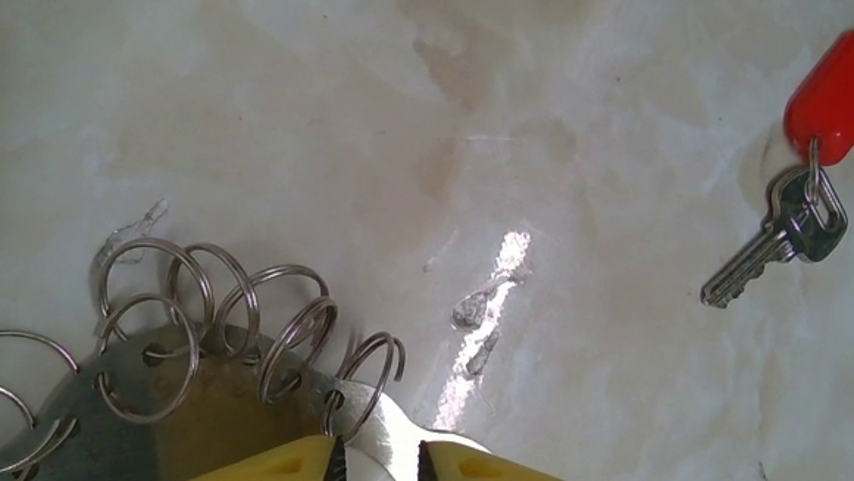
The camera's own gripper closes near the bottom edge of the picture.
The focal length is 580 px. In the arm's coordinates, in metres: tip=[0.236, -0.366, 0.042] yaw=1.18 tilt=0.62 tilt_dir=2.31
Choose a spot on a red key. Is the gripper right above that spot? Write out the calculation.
Red key: pixel (823, 105)
Going straight down, the gripper lands at: (345, 434)
Gap right in the picture ≈ 0.132 m
Gap up in the picture ≈ 0.082 m
Picture right, in the arm's axes = (cos(yaw), sin(yaw)) = (cos(1.18), sin(1.18)) = (0.381, 0.925)
Picture up, in the arm's axes = (-sin(yaw), cos(yaw)) = (-0.925, 0.381)
Move = gap right × picture right + gap up × picture up = 0.132 × (0.381, 0.925) + 0.082 × (-0.925, 0.381) = (-0.026, 0.153) m
New position = tip + move = (0.236, -0.366) + (-0.026, 0.153) = (0.210, -0.213) m
Length of the move = √((-0.026)² + 0.153²) = 0.155 m
Lined up (within 0.02 m)? 0.155 ≥ 0.02, so no
